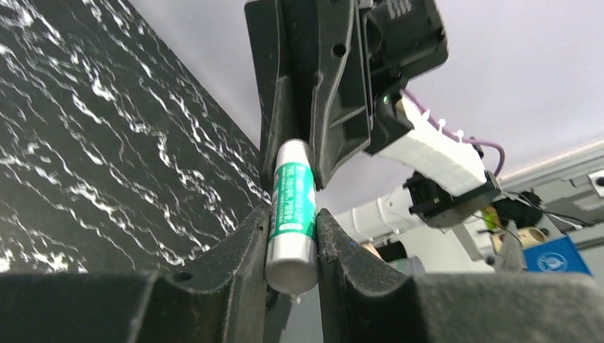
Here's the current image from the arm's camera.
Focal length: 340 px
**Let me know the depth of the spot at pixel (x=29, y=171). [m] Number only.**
0.418

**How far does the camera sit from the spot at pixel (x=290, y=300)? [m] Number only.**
0.714

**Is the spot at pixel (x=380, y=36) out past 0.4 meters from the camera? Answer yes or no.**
no

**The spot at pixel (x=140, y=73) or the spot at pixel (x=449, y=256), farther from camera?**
spot at pixel (x=449, y=256)

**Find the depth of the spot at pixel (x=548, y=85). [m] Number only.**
0.676

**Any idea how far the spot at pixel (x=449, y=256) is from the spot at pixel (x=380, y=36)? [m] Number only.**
2.969

